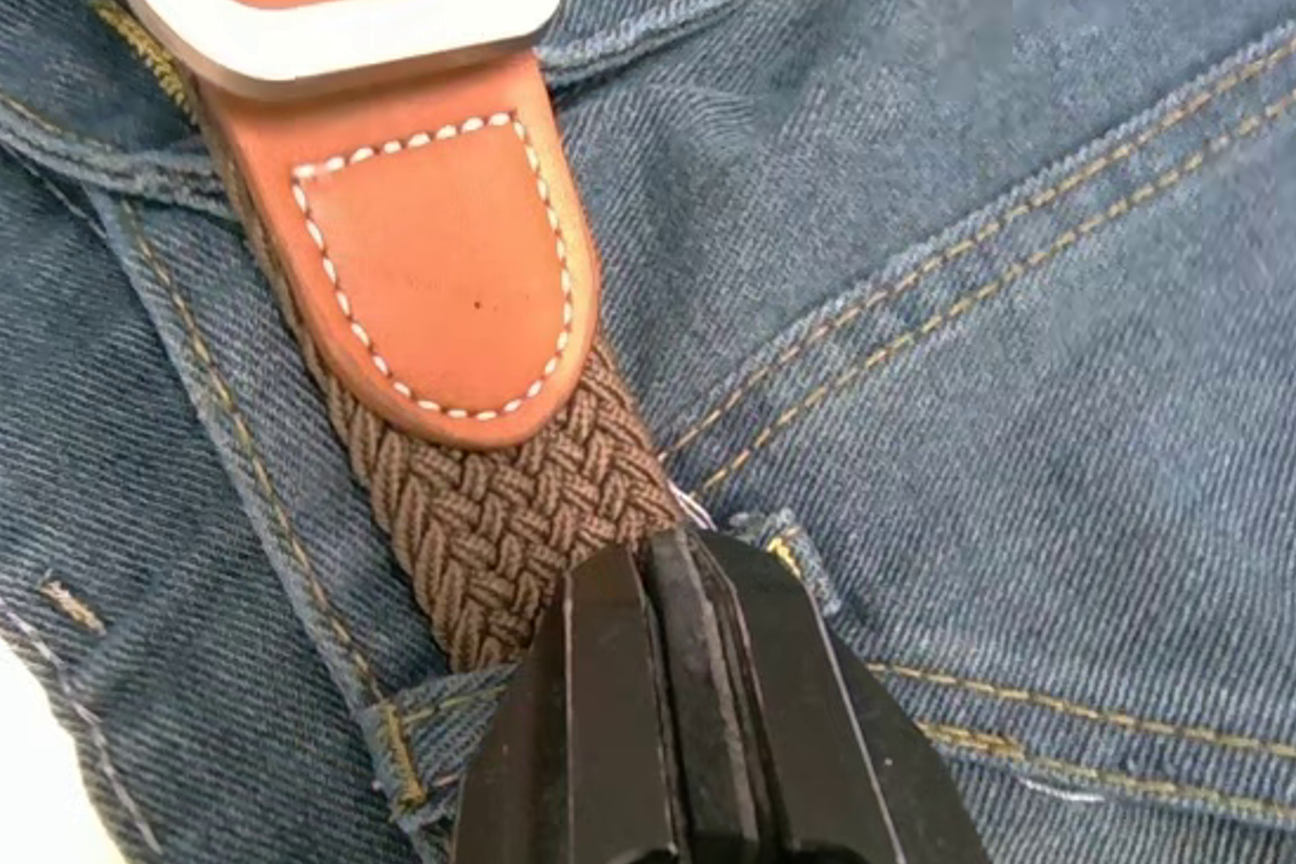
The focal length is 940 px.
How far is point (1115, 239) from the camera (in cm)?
11.7
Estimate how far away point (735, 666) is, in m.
0.070
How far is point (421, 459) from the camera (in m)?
0.093
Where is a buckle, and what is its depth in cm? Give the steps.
Position in the image: (263, 53)
Endpoints: (166, 43), (529, 43)
Size in the image = 529 − 166 = 363 px
Actual size ≈ 3.4 cm
Depth = focal length × actual size ÷ size in the image = 940 × 3.4 ÷ 363 = 8.8 cm
